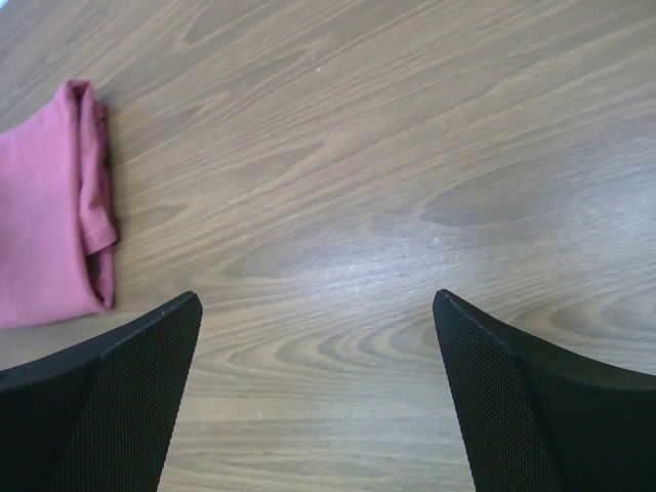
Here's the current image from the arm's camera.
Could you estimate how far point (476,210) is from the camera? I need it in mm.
Around 219 mm.
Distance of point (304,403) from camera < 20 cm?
No.
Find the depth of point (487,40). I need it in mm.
Around 222 mm.
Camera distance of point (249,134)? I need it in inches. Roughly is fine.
Around 12 in.
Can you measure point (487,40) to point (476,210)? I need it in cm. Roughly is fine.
Around 10 cm.
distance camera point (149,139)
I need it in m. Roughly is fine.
Around 0.37 m.
